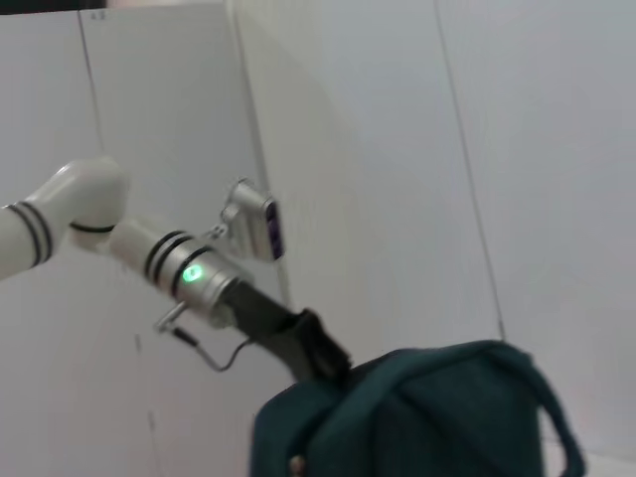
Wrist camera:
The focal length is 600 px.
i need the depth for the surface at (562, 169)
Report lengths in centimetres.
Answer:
63.9
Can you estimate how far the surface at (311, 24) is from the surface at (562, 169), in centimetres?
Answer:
66.1
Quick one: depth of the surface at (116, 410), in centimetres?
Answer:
147.1
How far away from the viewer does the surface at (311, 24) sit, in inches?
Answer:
44.9
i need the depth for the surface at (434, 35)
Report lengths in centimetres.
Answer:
79.6
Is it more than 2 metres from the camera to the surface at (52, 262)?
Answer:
No.
